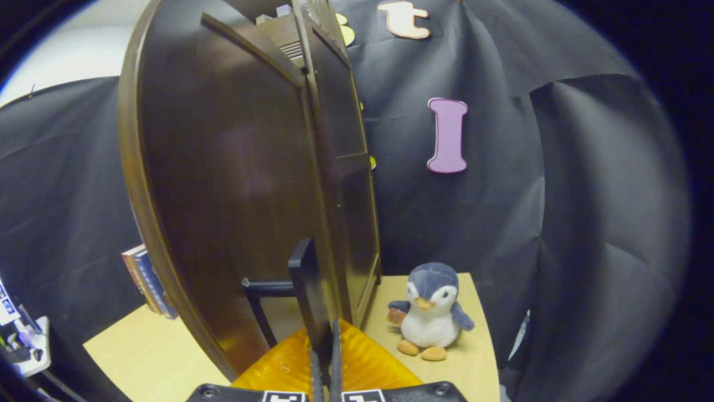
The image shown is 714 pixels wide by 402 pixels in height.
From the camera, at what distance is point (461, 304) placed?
0.56 meters

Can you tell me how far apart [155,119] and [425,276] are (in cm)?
42.8

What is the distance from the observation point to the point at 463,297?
23.09 inches

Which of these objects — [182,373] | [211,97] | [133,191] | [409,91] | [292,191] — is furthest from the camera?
[409,91]

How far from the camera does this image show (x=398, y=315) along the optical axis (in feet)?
1.51

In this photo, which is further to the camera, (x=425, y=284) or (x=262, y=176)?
(x=425, y=284)

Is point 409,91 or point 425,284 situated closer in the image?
point 425,284

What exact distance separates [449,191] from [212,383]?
96.0 centimetres

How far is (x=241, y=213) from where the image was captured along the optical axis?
143 mm

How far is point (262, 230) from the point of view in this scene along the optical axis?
0.17 m

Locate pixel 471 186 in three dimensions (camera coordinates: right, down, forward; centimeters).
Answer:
(41.9, -7.0, 82.2)

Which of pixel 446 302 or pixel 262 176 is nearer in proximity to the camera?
pixel 262 176

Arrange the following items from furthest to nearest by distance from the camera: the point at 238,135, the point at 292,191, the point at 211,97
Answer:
the point at 292,191 > the point at 238,135 > the point at 211,97

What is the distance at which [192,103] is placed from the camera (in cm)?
9.8

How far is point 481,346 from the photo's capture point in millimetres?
385

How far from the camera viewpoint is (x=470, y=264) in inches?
33.89

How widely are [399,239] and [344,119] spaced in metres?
0.58

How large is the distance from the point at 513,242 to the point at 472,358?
0.60 meters

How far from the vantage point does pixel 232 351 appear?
0.10 metres

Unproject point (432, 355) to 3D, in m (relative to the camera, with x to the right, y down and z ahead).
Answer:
(0.165, 0.339, 0.377)

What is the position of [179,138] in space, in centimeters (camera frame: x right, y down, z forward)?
(-8.2, -3.7, 9.0)

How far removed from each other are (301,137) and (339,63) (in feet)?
1.18

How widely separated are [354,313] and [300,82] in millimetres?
435
